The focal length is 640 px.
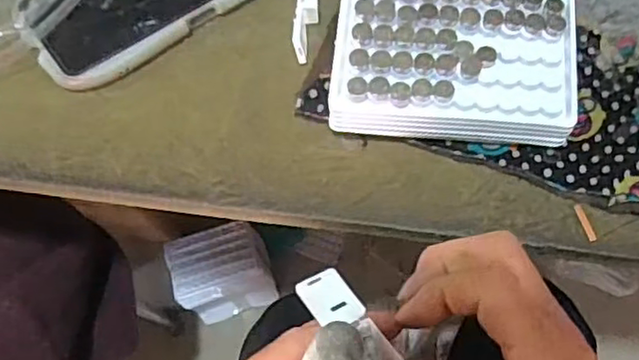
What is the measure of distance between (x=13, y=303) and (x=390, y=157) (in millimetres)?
392

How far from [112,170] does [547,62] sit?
249 millimetres

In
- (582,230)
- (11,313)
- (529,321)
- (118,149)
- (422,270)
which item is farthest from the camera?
(11,313)

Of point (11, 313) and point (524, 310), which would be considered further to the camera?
point (11, 313)

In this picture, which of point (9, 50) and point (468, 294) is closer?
point (468, 294)

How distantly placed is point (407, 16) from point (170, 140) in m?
0.151

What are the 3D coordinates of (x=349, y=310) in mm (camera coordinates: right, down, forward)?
(14, 56, 270)

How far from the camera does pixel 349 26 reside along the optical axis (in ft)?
1.175

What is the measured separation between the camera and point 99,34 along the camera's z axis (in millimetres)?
432

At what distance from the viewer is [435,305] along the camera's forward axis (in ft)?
0.816

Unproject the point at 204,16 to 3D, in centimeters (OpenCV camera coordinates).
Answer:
(-6.7, -9.8, 41.7)

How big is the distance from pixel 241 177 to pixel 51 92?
12.8cm

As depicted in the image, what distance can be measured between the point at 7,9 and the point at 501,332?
35.1 centimetres

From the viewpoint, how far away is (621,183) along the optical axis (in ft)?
1.089

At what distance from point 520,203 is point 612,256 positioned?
5.6 centimetres

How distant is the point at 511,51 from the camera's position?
0.350 meters

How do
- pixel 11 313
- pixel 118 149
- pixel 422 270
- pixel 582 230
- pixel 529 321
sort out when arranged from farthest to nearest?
pixel 11 313 → pixel 118 149 → pixel 582 230 → pixel 422 270 → pixel 529 321

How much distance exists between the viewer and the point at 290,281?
1094mm

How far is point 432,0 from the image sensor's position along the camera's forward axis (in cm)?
36.1

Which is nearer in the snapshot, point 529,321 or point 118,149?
point 529,321

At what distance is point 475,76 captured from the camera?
1.126ft

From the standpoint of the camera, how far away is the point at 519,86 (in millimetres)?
340

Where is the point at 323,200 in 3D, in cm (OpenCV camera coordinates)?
(0.4, 1.2, 35.8)
